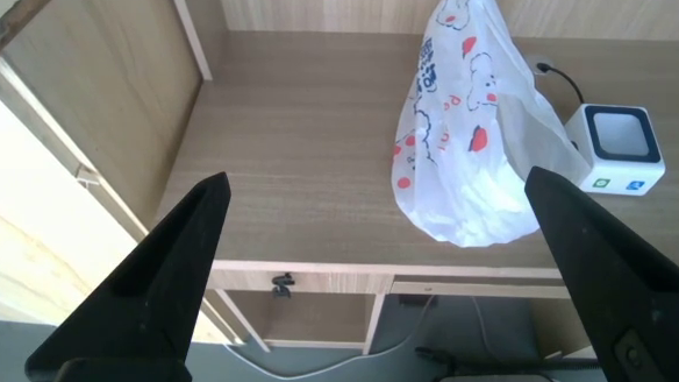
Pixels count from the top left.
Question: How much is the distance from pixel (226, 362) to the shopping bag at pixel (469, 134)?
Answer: 0.945 m

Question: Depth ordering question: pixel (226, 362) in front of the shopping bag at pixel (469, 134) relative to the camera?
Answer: Nope

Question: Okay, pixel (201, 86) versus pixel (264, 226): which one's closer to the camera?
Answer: Pixel (264, 226)

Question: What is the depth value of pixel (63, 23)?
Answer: 0.365 m

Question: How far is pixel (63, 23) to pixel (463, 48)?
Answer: 0.431 m

